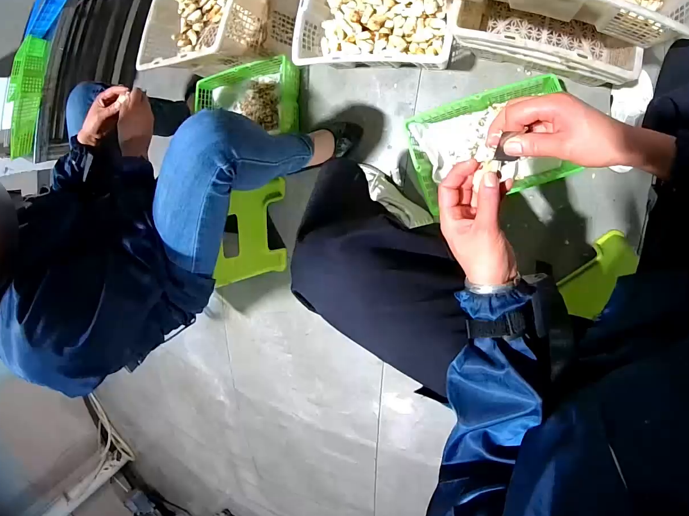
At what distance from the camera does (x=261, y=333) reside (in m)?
1.11

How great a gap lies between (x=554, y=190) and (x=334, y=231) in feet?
1.87

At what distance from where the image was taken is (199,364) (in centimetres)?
127.3

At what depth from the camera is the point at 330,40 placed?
71.3cm

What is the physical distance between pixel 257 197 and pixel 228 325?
0.51m

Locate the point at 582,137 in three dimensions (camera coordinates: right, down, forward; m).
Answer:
(0.191, -0.100, 0.226)

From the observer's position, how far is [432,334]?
0.36 meters

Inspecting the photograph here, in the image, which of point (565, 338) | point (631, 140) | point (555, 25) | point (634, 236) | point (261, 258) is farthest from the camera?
point (261, 258)

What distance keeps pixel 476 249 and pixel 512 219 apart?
0.48 meters

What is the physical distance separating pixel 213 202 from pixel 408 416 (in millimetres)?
798

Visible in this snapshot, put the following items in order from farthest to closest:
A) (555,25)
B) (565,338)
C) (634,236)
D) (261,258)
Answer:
(261,258), (634,236), (555,25), (565,338)

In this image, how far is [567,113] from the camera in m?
0.23

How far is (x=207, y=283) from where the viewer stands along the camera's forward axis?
0.68 meters

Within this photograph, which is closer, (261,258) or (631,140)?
(631,140)

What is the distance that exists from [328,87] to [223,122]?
1.635 feet

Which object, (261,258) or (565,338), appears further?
(261,258)

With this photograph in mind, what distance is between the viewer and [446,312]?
1.159 ft

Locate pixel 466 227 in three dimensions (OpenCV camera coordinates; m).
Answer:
(0.117, -0.029, 0.324)

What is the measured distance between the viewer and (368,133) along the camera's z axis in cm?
80.9

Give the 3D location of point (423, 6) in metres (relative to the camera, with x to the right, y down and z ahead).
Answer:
(0.136, -0.548, 0.607)

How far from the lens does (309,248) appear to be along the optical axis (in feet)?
1.22

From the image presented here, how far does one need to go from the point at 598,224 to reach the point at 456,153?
1.228 ft

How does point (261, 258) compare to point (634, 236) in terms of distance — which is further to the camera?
point (261, 258)
